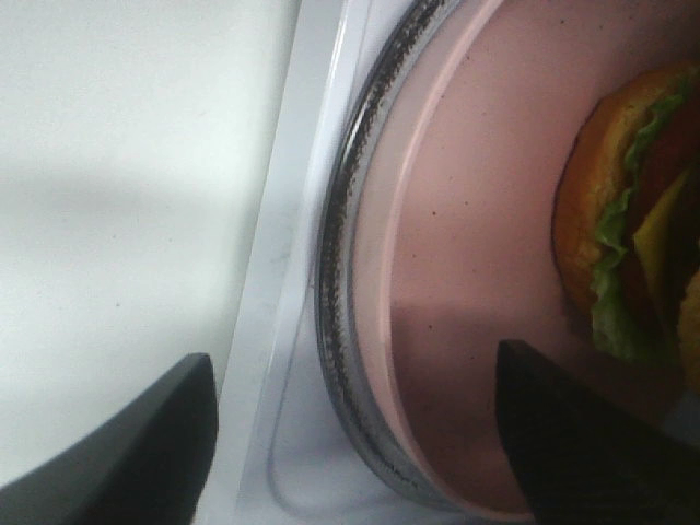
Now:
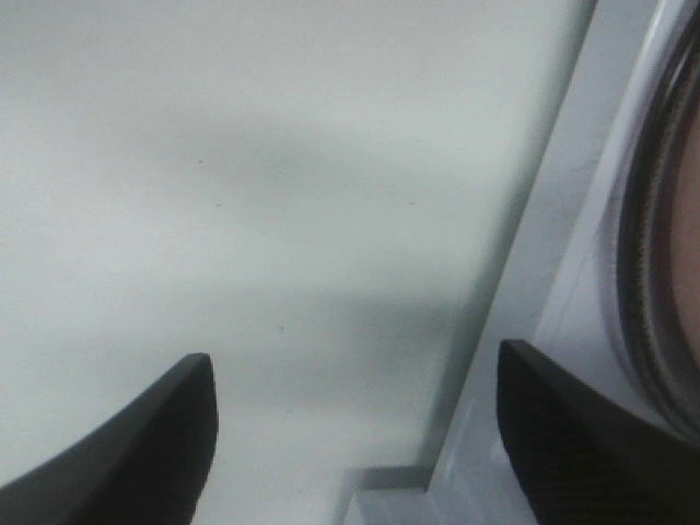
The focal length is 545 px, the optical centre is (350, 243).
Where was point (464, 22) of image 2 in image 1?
[139, 98]
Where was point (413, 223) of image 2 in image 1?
[117, 316]
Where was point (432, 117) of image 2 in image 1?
[119, 199]
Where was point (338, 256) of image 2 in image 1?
[20, 368]
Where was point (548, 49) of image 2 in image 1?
[241, 124]
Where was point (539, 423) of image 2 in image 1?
on the gripper
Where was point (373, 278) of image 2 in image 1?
[73, 385]
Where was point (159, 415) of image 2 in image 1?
on the gripper
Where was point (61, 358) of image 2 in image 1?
out of view
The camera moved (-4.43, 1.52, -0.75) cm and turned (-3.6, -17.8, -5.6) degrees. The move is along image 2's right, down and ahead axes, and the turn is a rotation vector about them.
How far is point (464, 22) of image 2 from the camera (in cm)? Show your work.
Same point in image 1: (139, 98)
Lens distortion: small
Without the rotation = (139, 98) rotated by (3.6, 17.8, 5.6) degrees = (331, 60)
Parallax in x = 331 - 464 = -133 px
Pixels from centre = 331 - 350 = -19 px
Depth = (focal length × move right - pixels from centre × move ahead) / parallax = (545 × (-4.43) - (-19) × (-0.75)) / (-133) = (-2414.35 - 14.25) / (-133) = -2428.6 / (-133) = 18.3 cm
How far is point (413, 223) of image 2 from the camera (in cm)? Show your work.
Same point in image 1: (117, 316)
Lens distortion: small
Without the rotation = (117, 316) rotated by (3.6, 17.8, 5.6) degrees = (296, 264)
Parallax in x = 296 - 413 = -117 px
Pixels from centre = 296 - 350 = -54 px
Depth = (focal length × move right - pixels from centre × move ahead) / parallax = (545 × (-4.43) - (-54) × (-0.75)) / (-117) = (-2414.35 - 40.5) / (-117) = -2454.85 / (-117) = 21.0 cm
